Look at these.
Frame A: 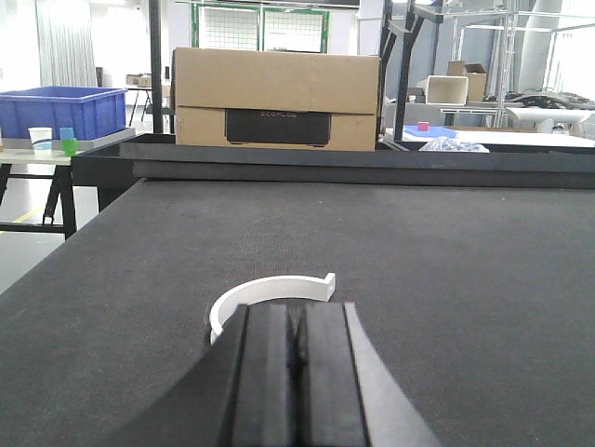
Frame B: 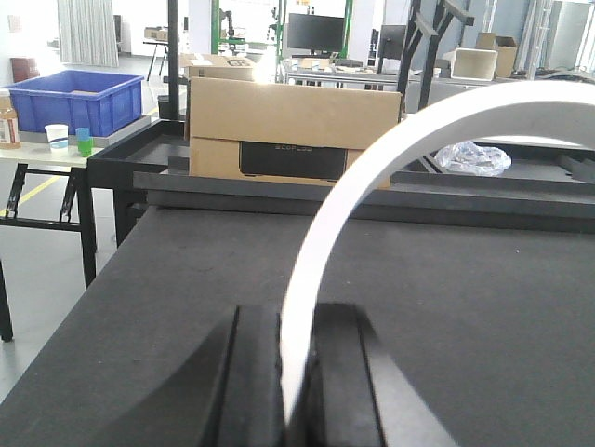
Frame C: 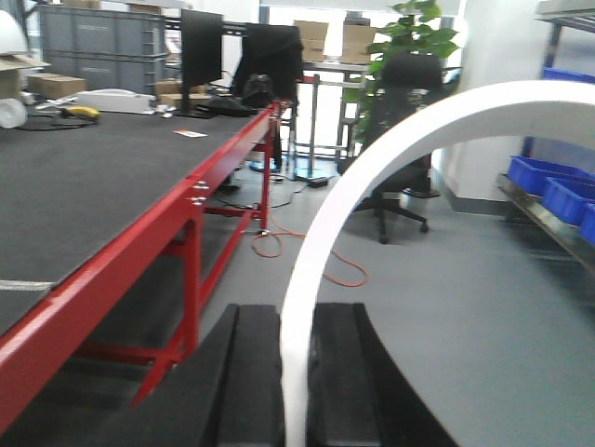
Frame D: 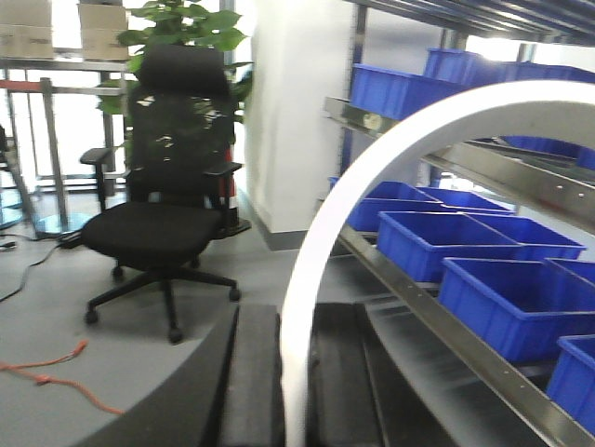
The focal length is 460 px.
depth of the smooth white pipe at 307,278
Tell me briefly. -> 3.9 inches, roughly.
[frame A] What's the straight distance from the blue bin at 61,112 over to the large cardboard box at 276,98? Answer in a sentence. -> I'd say 33.1 inches.
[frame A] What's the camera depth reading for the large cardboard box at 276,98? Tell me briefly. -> Roughly 41.6 inches.
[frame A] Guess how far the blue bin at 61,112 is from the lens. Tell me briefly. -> Approximately 59.3 inches.
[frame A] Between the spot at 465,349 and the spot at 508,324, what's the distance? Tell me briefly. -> Straight line: 3.1 inches.
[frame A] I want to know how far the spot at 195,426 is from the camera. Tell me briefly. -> About 2.8 inches from the camera.
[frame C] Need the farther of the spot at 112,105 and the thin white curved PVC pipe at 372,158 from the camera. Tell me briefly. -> The spot at 112,105, by depth.
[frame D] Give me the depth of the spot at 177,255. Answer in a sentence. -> It's roughly 67.3 inches from the lens.
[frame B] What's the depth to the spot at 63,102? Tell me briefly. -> 60.0 inches, roughly.
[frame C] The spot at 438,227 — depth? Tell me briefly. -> 122.0 inches or so.
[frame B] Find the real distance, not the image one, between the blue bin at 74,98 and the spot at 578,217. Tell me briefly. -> Estimated: 58.3 inches.
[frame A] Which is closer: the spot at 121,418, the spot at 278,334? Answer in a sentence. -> Pretty sure it's the spot at 278,334.
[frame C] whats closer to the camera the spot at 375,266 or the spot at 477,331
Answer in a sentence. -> The closer one is the spot at 477,331.
